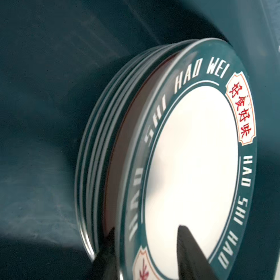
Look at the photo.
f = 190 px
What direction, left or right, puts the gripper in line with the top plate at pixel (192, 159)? right
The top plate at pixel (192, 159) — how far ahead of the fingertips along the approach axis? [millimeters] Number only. 67
